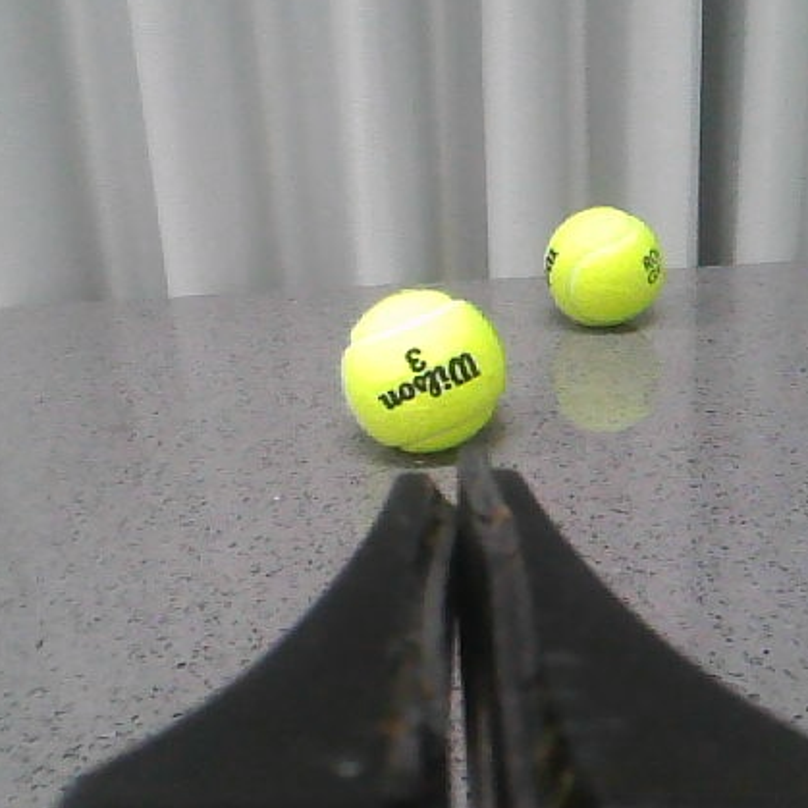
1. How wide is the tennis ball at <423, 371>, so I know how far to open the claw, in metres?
0.066 metres
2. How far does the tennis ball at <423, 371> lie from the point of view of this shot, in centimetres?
36.8 centimetres
